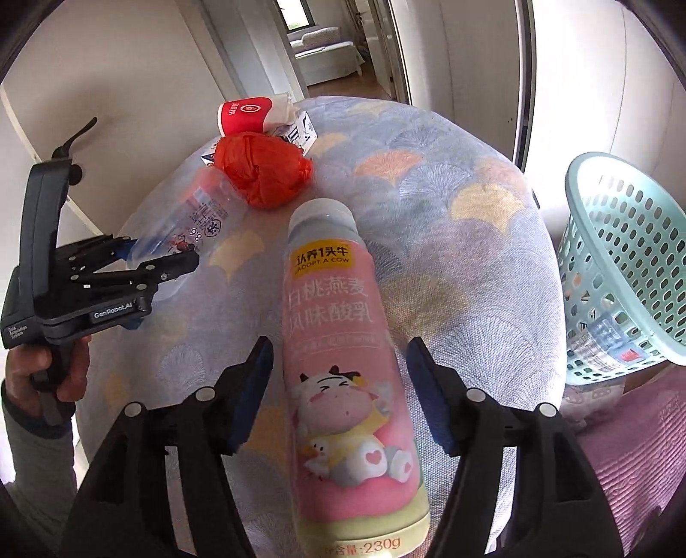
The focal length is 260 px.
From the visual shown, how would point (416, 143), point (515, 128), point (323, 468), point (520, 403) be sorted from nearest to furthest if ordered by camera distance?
point (323, 468) → point (520, 403) → point (416, 143) → point (515, 128)

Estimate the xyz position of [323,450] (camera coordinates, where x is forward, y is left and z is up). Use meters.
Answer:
(0.069, 0.006, -0.053)

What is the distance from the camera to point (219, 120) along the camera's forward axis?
0.649 feet

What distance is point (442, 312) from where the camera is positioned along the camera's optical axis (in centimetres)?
11.8

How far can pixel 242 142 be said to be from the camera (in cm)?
17.5

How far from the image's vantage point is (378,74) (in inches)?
85.93

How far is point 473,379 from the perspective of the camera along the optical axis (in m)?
0.097

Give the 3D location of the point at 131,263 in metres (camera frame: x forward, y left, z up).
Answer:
(0.156, 0.162, 0.012)

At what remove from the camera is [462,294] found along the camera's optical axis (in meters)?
0.119

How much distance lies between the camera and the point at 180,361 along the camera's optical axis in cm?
15.1

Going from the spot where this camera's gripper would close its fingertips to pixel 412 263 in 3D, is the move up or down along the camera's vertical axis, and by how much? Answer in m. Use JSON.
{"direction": "up", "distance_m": 0.045}

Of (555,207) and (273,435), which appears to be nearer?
(273,435)

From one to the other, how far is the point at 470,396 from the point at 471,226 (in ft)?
0.330

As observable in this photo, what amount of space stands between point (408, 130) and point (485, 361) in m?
0.205

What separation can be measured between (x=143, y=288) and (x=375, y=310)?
5.98 inches

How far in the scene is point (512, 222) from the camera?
133 mm

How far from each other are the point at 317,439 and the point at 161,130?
0.930 m

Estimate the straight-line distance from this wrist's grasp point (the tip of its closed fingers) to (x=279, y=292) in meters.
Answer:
0.055

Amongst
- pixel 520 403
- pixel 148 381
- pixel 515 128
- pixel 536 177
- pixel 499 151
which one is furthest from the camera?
pixel 499 151

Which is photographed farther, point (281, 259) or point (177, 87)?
point (177, 87)

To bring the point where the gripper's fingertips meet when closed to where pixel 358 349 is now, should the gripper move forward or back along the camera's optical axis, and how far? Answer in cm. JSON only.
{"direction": "back", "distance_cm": 3.4}

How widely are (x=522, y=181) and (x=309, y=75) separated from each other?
12.279 feet

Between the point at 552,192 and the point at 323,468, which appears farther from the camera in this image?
the point at 552,192

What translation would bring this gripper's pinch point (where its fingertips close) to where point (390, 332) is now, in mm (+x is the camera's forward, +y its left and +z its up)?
(-6, -22, 11)

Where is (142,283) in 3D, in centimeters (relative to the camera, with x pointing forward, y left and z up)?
(14.3, 13.7, -0.3)

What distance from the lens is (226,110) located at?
0.648 ft
